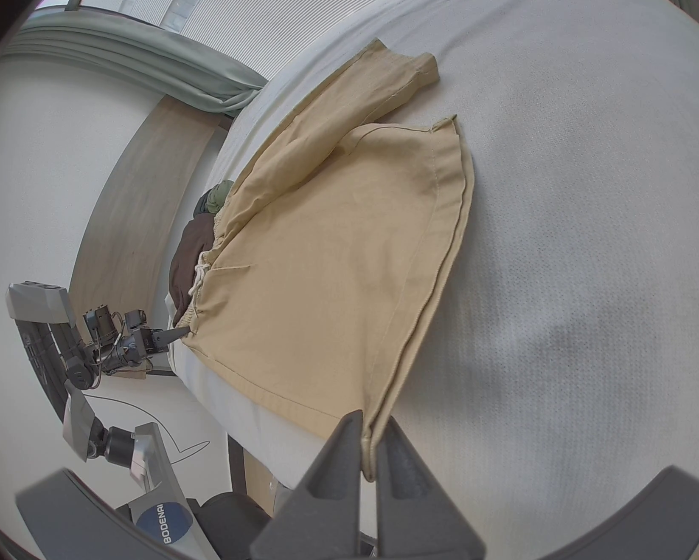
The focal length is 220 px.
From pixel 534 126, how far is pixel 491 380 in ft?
0.557

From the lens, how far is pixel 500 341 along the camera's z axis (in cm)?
9.8

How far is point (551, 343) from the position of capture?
80mm

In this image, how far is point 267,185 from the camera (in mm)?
265

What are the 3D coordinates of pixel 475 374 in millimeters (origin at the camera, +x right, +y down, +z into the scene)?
(68, 50, 101)

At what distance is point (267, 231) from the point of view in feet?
0.920

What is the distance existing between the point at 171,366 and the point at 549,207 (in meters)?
1.117

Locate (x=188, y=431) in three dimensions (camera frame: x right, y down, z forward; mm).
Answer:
(-810, 717, 794)

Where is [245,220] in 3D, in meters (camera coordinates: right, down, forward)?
(-0.155, -0.089, 0.309)

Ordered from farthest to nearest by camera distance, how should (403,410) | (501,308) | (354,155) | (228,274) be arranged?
(228,274), (354,155), (403,410), (501,308)

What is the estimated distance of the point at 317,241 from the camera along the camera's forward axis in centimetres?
20.4

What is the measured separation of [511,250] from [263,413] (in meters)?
0.283

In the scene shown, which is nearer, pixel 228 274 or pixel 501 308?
pixel 501 308

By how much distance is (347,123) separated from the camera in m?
0.200

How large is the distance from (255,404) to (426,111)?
1.202 ft

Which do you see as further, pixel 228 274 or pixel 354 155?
pixel 228 274

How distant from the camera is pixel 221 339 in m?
0.285

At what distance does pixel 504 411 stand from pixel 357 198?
7.27 inches

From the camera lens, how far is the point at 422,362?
0.123m

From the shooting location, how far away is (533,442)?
70 millimetres

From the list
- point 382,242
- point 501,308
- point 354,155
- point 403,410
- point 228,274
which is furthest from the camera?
point 228,274

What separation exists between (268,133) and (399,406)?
614 mm

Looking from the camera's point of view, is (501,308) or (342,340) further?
(342,340)
